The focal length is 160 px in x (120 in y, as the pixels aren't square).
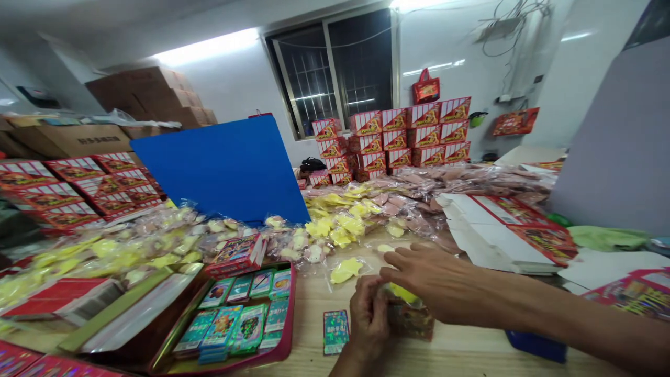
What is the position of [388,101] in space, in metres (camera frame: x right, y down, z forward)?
(0.855, -1.701, 2.396)

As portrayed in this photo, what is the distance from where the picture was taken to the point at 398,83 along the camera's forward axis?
189.4 centimetres

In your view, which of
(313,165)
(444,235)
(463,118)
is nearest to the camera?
(444,235)

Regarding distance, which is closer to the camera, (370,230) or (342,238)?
(342,238)

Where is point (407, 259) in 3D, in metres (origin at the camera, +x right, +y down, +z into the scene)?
(0.103, 0.122, 0.217)

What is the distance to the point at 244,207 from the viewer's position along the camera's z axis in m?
0.779

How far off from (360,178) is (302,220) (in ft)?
2.446

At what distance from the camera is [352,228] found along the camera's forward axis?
598 millimetres

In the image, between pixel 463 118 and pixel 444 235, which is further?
pixel 463 118

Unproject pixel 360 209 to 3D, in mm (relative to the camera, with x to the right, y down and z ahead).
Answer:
(125, 110, 676)

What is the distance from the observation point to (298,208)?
730mm

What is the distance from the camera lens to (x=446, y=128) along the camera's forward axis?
1030 mm

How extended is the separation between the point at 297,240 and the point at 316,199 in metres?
0.275

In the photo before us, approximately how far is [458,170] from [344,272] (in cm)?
79.7

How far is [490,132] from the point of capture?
225.8 centimetres

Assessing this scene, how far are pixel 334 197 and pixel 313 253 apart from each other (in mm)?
349

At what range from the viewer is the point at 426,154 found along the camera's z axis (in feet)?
3.541

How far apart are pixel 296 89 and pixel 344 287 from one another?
2.931m

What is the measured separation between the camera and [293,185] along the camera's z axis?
2.239 feet

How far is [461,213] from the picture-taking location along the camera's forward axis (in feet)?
1.834

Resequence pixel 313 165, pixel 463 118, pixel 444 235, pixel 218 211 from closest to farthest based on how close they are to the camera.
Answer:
pixel 444 235, pixel 218 211, pixel 463 118, pixel 313 165

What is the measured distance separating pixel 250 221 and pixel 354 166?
102.2 centimetres

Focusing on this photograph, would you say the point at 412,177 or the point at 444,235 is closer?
the point at 444,235
